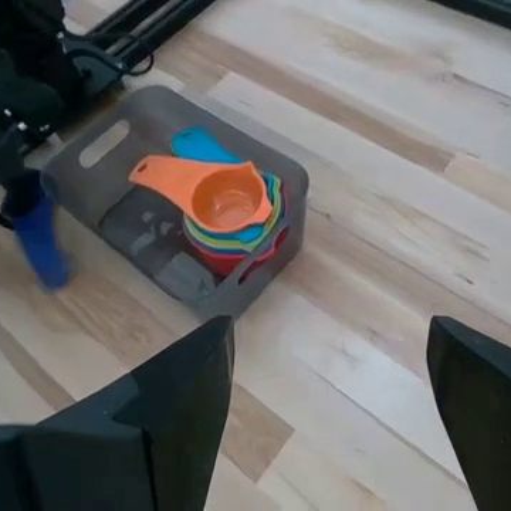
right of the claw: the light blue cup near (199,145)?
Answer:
No
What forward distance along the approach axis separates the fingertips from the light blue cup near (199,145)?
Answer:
Around 12.1 inches
